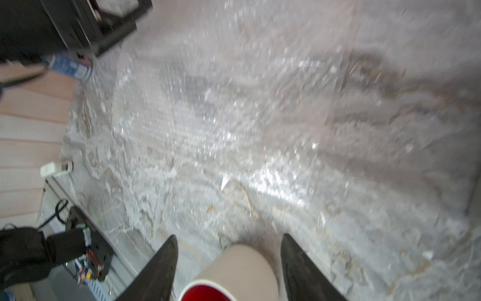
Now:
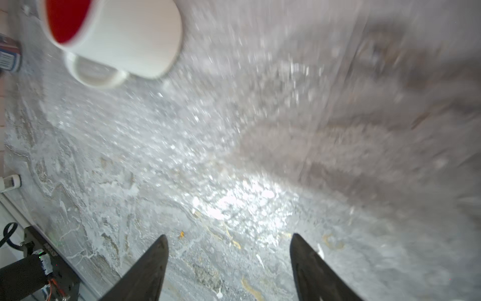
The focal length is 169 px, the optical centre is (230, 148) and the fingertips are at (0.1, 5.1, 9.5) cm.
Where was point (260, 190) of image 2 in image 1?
[277, 170]
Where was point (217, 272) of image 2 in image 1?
[238, 239]
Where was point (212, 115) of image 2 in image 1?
[243, 114]
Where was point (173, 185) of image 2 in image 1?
[207, 167]
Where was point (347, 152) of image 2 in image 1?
[343, 141]
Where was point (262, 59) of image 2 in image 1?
[282, 75]
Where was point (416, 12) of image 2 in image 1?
[389, 47]
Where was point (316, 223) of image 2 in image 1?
[319, 195]
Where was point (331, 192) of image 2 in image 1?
[331, 170]
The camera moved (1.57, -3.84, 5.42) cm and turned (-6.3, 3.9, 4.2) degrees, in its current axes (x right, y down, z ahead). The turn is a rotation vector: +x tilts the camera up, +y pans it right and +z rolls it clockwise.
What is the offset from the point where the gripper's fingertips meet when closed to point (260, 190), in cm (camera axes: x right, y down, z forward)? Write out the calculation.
In image 1: (277, 170)
Lens distortion: small
Without the rotation = (277, 170) rotated by (6.3, -3.9, -4.2) degrees = (265, 148)
Shift in y = 148 − 190 = -42 px
Pixels from centre = 148 − 148 = 0 px
Depth = (focal length × move down − pixels from centre × move ahead) ÷ shift = (169 × (-3.84) − 0 × 5.42) ÷ (-42) = (-648.96 − 0) ÷ (-42) = -648.96 ÷ (-42) = 15.5 cm
Right of the camera ≈ 2.7 cm
Down from the camera ≈ 3.6 cm
Offset = (right, down, depth) − fingertips = (2.7, 3.6, 15.5) − (0.1, 5.1, 9.5) = (2.6, -1.5, 6.0) cm
Would the fingertips close on that exact spot? no
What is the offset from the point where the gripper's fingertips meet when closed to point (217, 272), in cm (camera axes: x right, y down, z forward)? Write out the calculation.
In image 1: (238, 239)
Lens distortion: small
Without the rotation = (238, 239) rotated by (6.3, -3.9, -4.2) degrees = (232, 216)
Shift in y = 216 − 272 = -56 px
Pixels from centre = 216 − 148 = 68 px
Depth = (focal length × move down − pixels from centre × move ahead) ÷ shift = (169 × (-3.84) − 68 × 5.42) ÷ (-56) = (-648.96 − 368.56) ÷ (-56) = -1017.52 ÷ (-56) = 18.2 cm
Right of the camera ≈ -1.5 cm
Down from the camera ≈ 12.5 cm
Offset = (right, down, depth) − fingertips = (-1.5, 12.5, 18.2) − (0.1, 5.1, 9.5) = (-1.6, 7.4, 8.7) cm
Would the fingertips close on that exact spot? no
